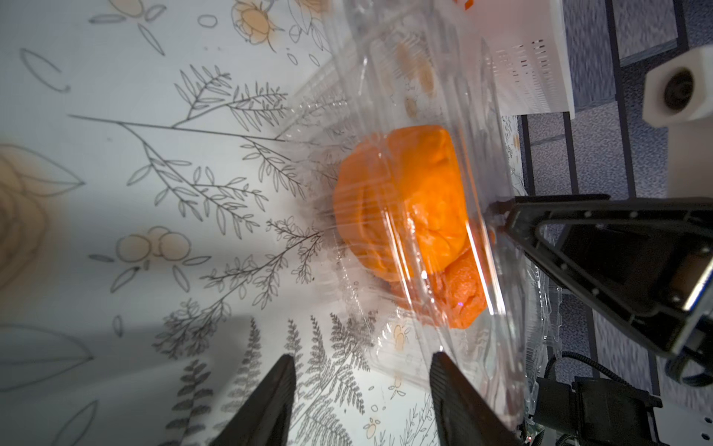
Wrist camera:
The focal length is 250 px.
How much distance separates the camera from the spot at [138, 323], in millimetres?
77
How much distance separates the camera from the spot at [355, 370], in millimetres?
143
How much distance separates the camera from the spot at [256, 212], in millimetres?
109
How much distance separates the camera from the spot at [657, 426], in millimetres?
296
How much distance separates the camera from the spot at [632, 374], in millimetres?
540
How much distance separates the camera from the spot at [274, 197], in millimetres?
115
